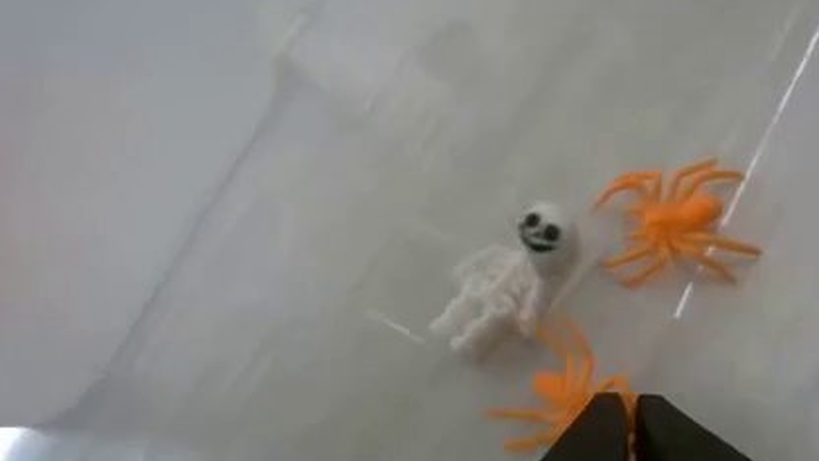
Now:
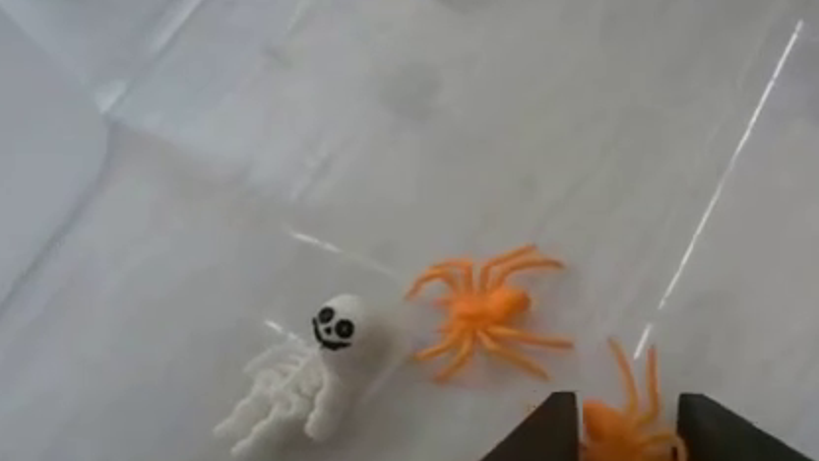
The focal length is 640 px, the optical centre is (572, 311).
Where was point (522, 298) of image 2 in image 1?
[716, 205]
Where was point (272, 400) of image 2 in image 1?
[485, 300]
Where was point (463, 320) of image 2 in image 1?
[656, 226]
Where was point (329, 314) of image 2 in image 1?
[534, 219]
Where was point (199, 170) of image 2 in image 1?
[375, 93]
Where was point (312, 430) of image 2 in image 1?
[524, 327]
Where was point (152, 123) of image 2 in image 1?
[323, 50]
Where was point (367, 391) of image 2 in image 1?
[561, 295]
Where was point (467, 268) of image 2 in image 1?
[656, 179]
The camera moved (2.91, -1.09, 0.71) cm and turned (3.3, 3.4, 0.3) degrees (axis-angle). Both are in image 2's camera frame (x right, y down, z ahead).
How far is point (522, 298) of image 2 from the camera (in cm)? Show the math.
In image 1: (716, 205)
Lens distortion: small
With the camera's turn undone = (716, 205) rotated by (-3.3, -3.4, -0.3) degrees = (675, 243)
Parallax in x = 675 − 522 = 153 px
Pixels from centre = 675 − 572 = 103 px
Depth = (focal length × move right − pixels from centre × move ahead) ÷ parallax = (640 × 2.91 − 103 × 0.71) ÷ 153 = (1862.4 − 73.13) ÷ 153 = 1789.27 ÷ 153 = 11.7 cm
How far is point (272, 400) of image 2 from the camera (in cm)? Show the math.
In image 1: (485, 300)
Lens distortion: small
With the camera's turn undone = (485, 300) rotated by (-3.3, -3.4, -0.3) degrees = (446, 338)
Parallax in x = 446 − 272 = 174 px
Pixels from centre = 446 − 572 = -126 px
Depth = (focal length × move right − pixels from centre × move ahead) ÷ parallax = (640 × 2.91 − (-126) × 0.71) ÷ 174 = (1862.4 − (-89.46)) ÷ 174 = 1951.86 ÷ 174 = 11.2 cm
